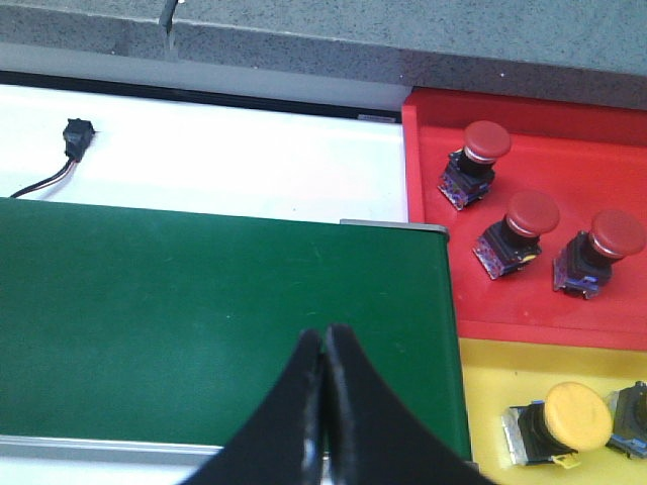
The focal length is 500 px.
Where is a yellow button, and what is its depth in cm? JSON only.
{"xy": [576, 413], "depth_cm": 28.2}
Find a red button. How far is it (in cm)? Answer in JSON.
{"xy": [486, 136], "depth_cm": 39.5}
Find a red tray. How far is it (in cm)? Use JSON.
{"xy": [580, 154], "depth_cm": 49.9}
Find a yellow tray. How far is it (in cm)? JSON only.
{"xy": [506, 374], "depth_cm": 37.0}
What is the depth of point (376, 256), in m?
0.338
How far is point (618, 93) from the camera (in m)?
0.448
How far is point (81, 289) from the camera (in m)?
0.306
